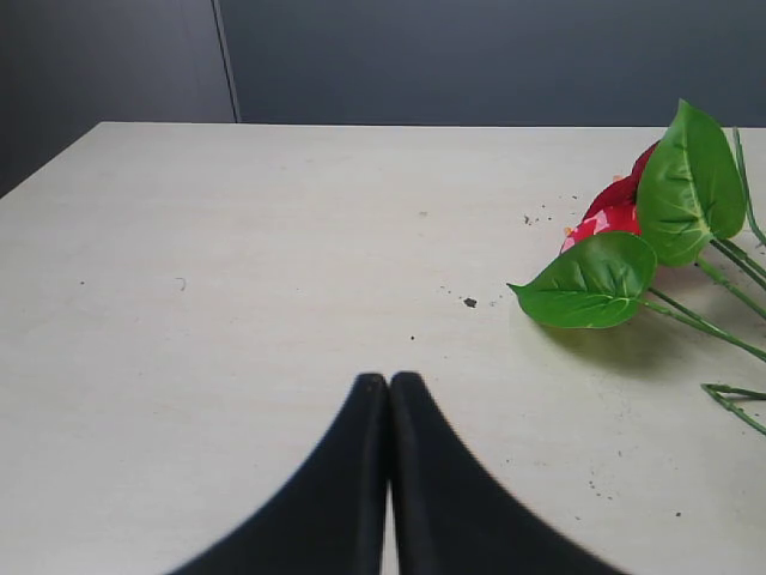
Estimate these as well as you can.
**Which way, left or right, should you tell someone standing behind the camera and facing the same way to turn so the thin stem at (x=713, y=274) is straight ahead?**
right

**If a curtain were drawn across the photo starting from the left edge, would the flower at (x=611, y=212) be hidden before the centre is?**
no

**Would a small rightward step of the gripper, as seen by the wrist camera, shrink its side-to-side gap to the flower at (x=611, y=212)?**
yes

